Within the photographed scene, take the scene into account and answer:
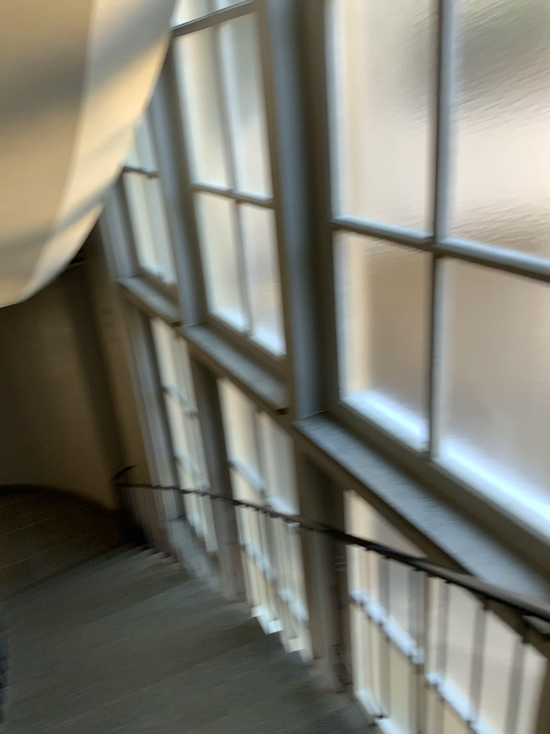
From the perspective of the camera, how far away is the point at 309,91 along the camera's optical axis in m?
2.47

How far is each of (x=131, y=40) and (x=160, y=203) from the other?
167 cm

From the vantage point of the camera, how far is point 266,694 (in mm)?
2928

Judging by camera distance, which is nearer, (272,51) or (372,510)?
(272,51)

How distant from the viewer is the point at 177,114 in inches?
149

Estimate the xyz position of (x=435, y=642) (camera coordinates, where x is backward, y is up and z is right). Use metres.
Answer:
(-2.69, -1.25, 0.72)

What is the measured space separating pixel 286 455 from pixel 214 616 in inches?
66.4

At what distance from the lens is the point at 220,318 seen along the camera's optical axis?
415 cm

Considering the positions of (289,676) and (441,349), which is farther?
(289,676)

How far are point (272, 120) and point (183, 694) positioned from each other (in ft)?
9.25

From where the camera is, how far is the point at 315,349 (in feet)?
9.44

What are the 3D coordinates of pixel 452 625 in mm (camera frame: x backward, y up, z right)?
(-2627, -1150, 774)

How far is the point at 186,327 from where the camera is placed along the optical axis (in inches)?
163

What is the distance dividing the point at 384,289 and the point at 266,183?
0.88m

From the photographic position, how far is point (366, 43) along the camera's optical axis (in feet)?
7.52

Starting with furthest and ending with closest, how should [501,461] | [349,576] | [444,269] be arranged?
[349,576] → [501,461] → [444,269]

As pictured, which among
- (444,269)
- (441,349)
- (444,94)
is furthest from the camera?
(441,349)

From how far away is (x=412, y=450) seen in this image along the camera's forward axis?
8.09ft

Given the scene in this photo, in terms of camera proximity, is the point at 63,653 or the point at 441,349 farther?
the point at 63,653

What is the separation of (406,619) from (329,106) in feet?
7.75

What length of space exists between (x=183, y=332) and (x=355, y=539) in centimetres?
184

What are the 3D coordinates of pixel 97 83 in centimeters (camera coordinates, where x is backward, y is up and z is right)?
(-249, 113, -72)

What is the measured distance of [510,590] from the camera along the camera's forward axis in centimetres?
193
